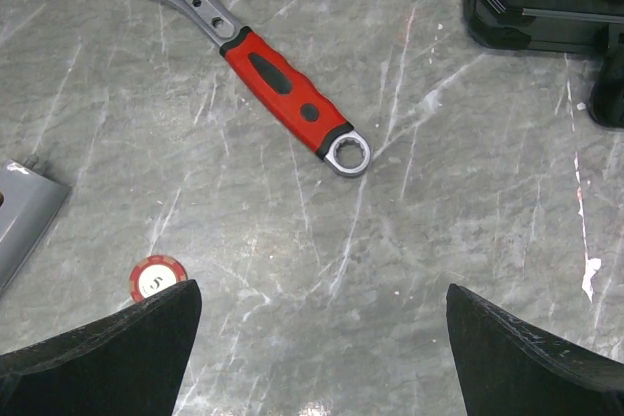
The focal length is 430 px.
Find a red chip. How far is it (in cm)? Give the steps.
Position in the image: (158, 272)
Edge pixels: (130, 285), (178, 262)
Size in the image = sqrt((178 - 130)^2 + (285 - 262)^2) = 53 px
Real size ≈ 3.7 cm
Distance = focal length * real size / size in the image = 430 * 3.7 / 53 = 30.0 cm
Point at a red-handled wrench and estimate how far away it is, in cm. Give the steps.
Position in the image: (279, 85)
Edge pixels: (256, 95), (288, 63)
Size in the image = sqrt((288 - 256)^2 + (95 - 63)^2) = 45 px
Real size ≈ 3.2 cm
Distance = focal length * real size / size in the image = 430 * 3.2 / 45 = 30.6 cm
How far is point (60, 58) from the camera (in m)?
0.31
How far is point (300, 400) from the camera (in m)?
0.31
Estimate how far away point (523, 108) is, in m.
0.34
